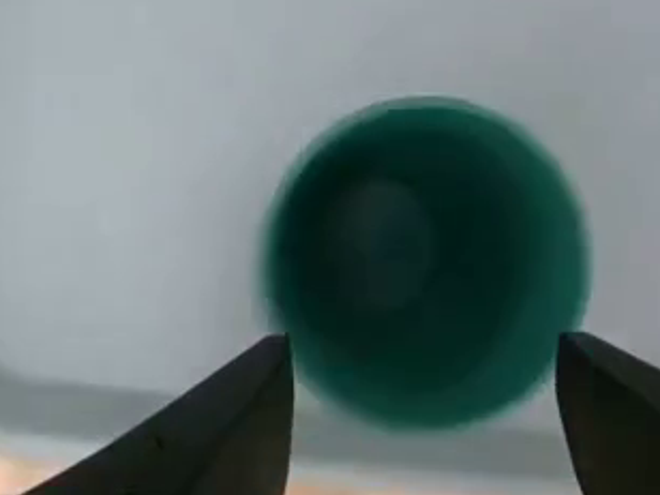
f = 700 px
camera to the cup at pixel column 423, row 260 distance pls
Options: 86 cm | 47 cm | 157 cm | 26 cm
26 cm
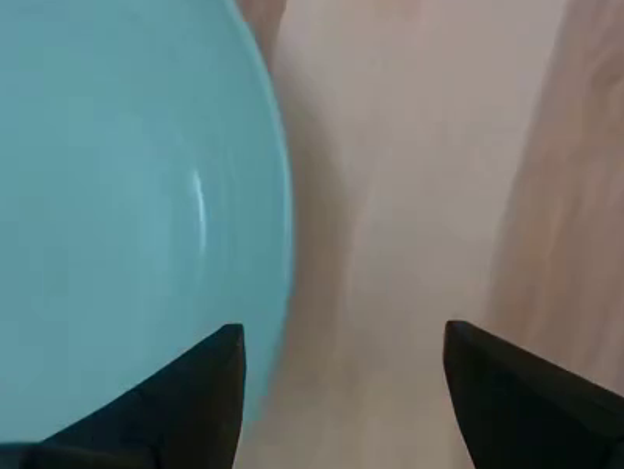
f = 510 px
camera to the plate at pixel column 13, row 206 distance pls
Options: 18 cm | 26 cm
18 cm
